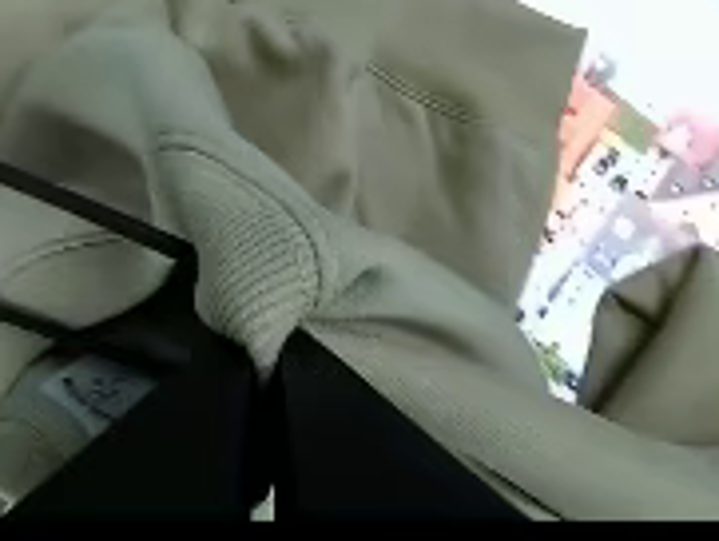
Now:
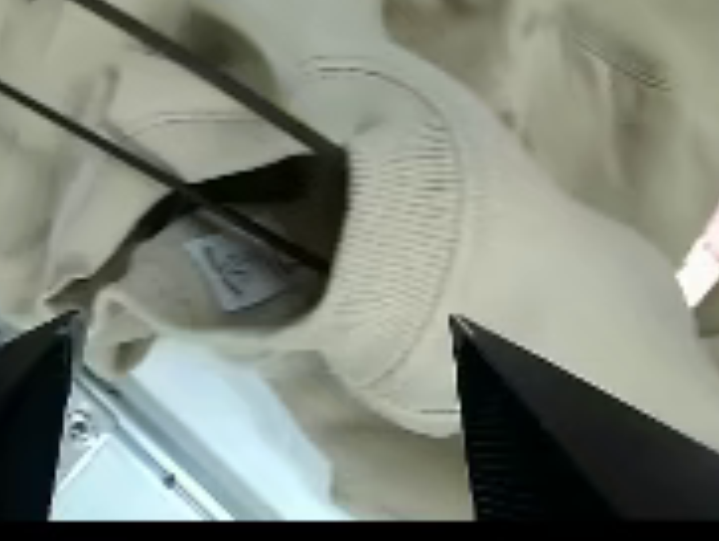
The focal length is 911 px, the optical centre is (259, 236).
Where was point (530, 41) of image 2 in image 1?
[351, 94]
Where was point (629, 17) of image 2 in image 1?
[437, 59]
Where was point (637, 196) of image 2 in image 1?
[471, 229]
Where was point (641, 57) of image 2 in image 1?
[454, 96]
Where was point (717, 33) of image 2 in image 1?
[516, 66]
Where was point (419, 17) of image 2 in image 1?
[237, 78]
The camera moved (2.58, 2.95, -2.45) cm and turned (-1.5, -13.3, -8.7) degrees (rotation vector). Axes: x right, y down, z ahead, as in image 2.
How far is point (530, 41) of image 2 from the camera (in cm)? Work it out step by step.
Same point in image 1: (351, 94)
Lens distortion: small
Corrected for the turn = (351, 94) rotated by (1.5, 13.3, 8.7) degrees = (598, 94)
Disparity in x = 598 − 530 = 68 px
Pixels from centre = 598 − 259 = 339 px
Depth = (focal length × move right − pixels from centre × move ahead) ÷ disparity = (911 × 2.58 − 339 × (-2.45)) ÷ 68 = (2350.38 − (-830.55)) ÷ 68 = 3180.93 ÷ 68 = 46.8 cm
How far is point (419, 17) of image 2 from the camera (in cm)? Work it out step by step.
Same point in image 1: (237, 78)
Lens distortion: small
Corrected for the turn = (237, 78) rotated by (1.5, 13.3, 8.7) degrees = (478, 64)
Disparity in x = 478 − 419 = 59 px
Pixels from centre = 478 − 259 = 219 px
Depth = (focal length × move right − pixels from centre × move ahead) ÷ disparity = (911 × 2.58 − 219 × (-2.45)) ÷ 59 = (2350.38 − (-536.55)) ÷ 59 = 2886.93 ÷ 59 = 48.9 cm
